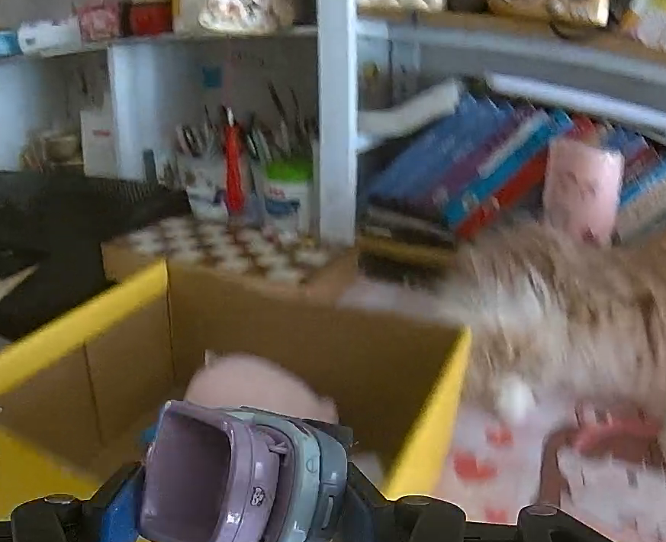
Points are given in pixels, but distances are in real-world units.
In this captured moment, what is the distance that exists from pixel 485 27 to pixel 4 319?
630 mm

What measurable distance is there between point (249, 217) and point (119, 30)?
0.376 meters

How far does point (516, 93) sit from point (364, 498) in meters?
0.610

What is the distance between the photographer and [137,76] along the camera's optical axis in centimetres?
88.7

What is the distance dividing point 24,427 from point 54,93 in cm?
107.2

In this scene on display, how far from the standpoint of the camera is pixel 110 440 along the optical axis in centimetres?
39.0

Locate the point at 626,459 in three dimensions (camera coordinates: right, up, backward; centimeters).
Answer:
(24.7, -14.3, -40.5)

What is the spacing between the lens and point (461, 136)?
0.694m

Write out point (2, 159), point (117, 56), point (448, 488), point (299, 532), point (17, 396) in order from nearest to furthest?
point (299, 532)
point (17, 396)
point (448, 488)
point (117, 56)
point (2, 159)

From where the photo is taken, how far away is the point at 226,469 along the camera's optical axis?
11.2 centimetres

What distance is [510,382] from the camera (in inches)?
18.07

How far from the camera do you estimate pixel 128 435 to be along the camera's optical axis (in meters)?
0.403

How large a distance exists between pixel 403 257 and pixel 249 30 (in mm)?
340

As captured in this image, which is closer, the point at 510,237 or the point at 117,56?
the point at 510,237

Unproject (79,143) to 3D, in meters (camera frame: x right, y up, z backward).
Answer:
(-0.492, 0.267, -1.039)

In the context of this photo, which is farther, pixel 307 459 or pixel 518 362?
pixel 518 362

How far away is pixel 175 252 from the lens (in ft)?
2.091

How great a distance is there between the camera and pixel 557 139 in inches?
23.47

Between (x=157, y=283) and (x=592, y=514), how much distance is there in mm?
363

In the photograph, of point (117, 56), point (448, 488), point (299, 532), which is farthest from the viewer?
point (117, 56)

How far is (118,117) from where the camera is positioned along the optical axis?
870 mm

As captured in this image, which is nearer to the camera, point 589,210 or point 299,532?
point 299,532

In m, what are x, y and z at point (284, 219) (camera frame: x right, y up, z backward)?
(-0.067, 0.074, -0.812)
